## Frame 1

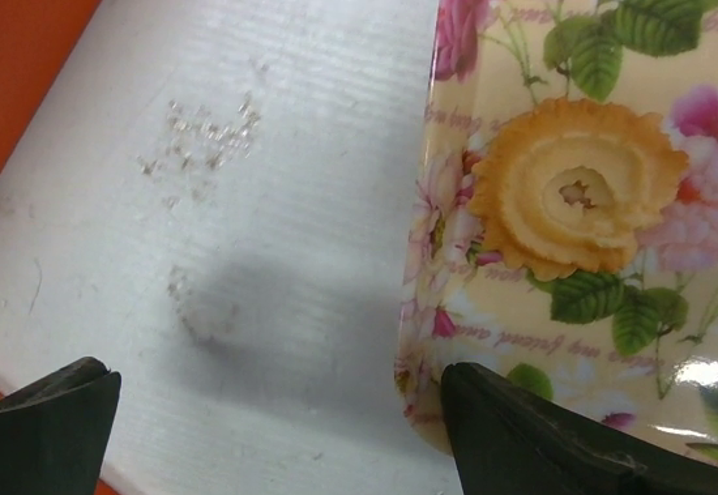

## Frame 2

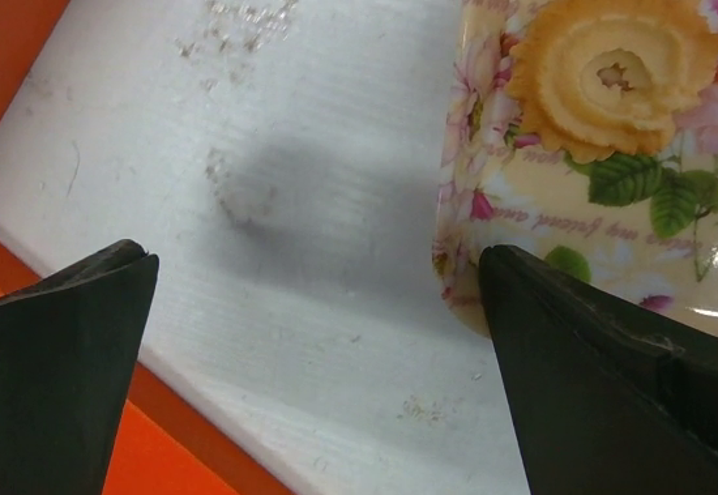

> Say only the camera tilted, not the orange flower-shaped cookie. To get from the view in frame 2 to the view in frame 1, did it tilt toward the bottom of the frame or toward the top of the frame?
Toward the top of the frame
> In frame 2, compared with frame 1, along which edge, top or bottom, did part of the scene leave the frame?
Top
